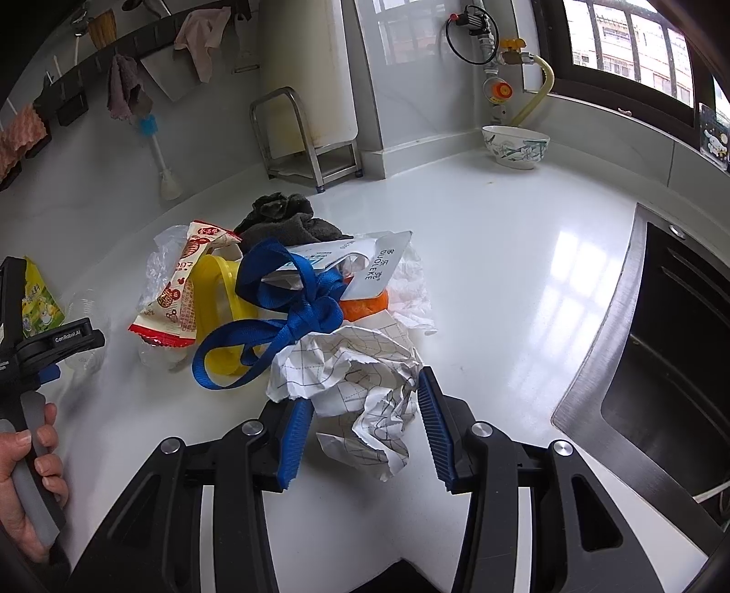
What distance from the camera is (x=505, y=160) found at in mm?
356

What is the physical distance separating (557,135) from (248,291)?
0.577 metres

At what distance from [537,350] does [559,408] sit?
0.129ft

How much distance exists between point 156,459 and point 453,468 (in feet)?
0.270

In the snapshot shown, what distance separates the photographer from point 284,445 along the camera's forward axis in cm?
7.1

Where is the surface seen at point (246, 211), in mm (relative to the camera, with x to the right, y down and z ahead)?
(-185, -152, 383)

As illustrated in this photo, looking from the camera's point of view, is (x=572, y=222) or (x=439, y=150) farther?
(x=439, y=150)

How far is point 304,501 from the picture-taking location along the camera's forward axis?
4.18 inches

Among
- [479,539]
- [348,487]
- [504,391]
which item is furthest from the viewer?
[504,391]

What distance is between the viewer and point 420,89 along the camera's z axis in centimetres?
33.1

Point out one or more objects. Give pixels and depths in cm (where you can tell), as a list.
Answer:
- bowl [516, 146]: 32.0 cm
- sink [675, 365]
- dark rag [288, 219]: 19.6 cm
- crumpled grid-printed paper [361, 379]: 10.3 cm

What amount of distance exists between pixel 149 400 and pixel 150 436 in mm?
33

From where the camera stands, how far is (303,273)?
117 mm

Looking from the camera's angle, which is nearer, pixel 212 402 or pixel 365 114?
pixel 212 402

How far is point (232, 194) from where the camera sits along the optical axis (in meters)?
0.473

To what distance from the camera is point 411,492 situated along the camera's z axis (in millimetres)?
104

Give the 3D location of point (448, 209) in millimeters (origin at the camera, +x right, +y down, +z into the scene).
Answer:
(87, -108, 278)

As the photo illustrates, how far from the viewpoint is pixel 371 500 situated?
4.08 inches
